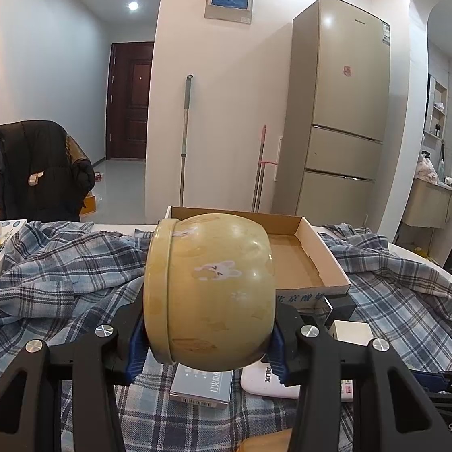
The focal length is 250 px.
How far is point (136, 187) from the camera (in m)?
2.850
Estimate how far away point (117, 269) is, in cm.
30.5
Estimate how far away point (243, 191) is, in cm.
177.1
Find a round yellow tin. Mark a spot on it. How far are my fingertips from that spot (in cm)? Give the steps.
Where the fingertips would meet: pixel (206, 284), depth ≈ 13.1 cm
Round yellow tin: pixel (209, 294), depth ≈ 7.6 cm
Ahead = object depth − fingertip depth = 7.6 − 13.1 = -5.5 cm
Right of the fingertips ≈ 0.1 cm
Down from the fingertips ≈ -1.1 cm
Straight-line distance = √(ahead² + right² + down²) = √((-5.5)² + 0.1² + (-1.1)²) = 5.6 cm
